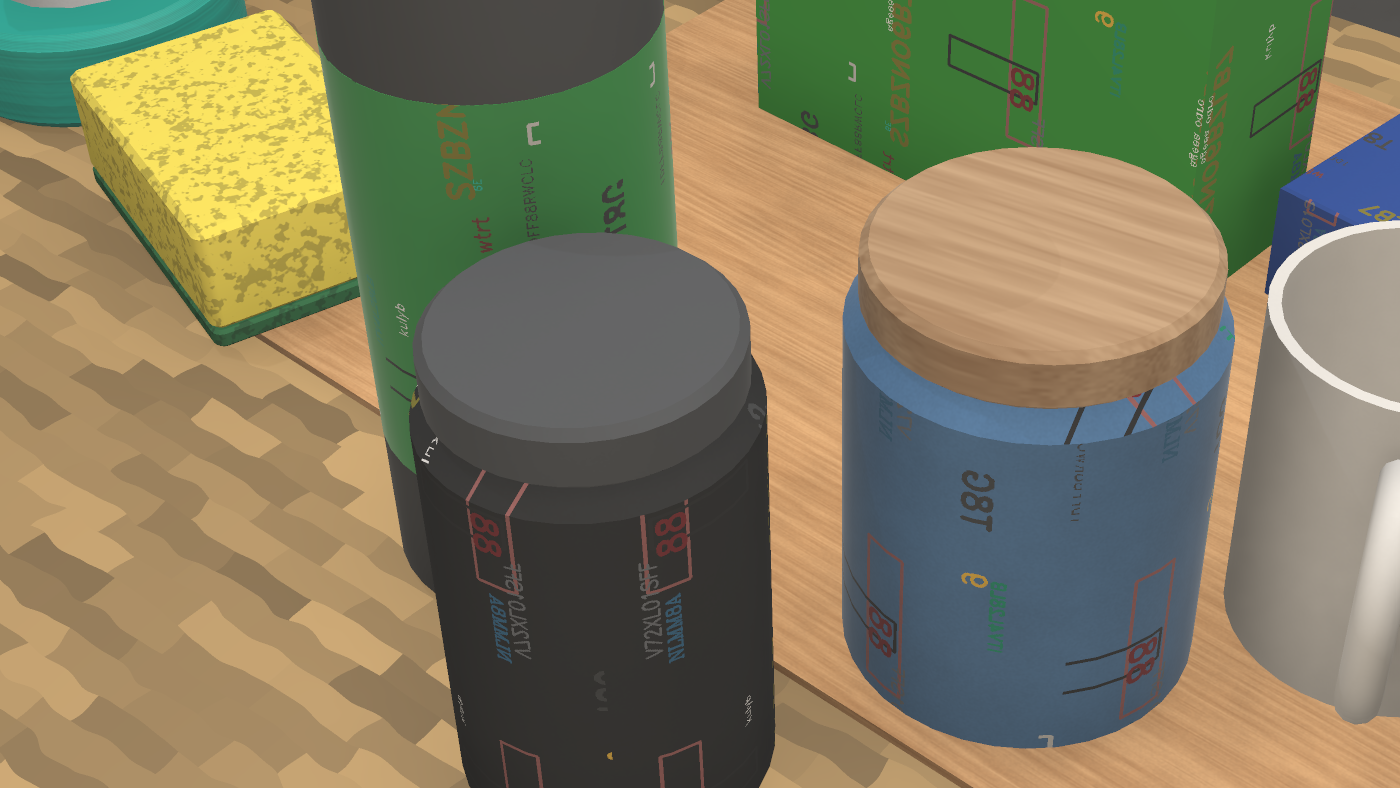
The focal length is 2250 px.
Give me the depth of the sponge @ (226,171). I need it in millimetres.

646

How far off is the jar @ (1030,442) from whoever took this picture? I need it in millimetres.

454

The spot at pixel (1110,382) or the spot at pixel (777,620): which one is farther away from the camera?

spot at pixel (777,620)

